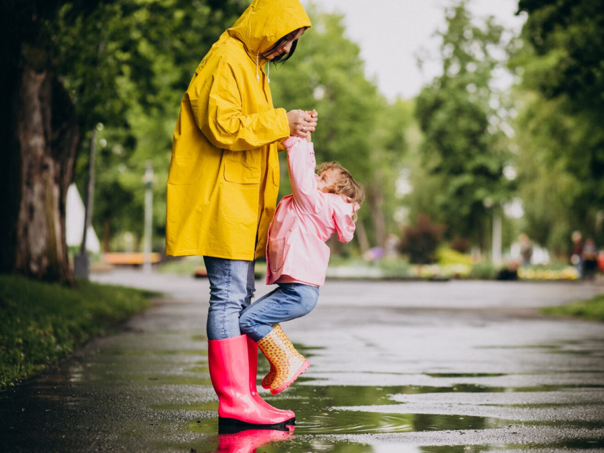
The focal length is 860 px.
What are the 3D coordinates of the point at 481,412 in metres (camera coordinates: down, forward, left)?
(1.08, 5.00, -1.04)

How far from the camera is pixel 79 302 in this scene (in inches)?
440

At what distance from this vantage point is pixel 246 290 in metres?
4.59

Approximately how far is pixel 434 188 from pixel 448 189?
579 cm

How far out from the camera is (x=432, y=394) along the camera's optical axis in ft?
19.0

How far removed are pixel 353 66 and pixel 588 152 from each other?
27312 millimetres

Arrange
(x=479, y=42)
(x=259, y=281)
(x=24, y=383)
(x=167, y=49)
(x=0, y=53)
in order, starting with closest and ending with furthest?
1. (x=24, y=383)
2. (x=0, y=53)
3. (x=167, y=49)
4. (x=259, y=281)
5. (x=479, y=42)

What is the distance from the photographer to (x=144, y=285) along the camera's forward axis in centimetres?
2689

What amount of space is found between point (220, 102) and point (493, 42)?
147ft

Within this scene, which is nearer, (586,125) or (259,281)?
(586,125)

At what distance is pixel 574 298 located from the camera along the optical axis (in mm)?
22391

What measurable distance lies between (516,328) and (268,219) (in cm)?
829

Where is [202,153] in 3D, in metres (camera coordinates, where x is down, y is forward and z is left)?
(-0.38, 4.47, 0.52)

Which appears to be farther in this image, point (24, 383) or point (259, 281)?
point (259, 281)

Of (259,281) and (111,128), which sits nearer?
(111,128)

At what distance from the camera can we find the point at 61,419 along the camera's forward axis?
4438 mm

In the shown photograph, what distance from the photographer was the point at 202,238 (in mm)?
4371

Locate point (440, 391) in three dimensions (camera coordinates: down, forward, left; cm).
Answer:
(114, 591, -95)

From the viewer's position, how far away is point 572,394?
19.1 ft

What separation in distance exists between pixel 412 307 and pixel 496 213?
33479 millimetres

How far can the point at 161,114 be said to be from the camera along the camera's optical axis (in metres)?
19.7

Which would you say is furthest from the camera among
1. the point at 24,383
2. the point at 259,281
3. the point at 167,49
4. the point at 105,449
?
the point at 259,281

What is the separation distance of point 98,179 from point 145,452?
5380cm
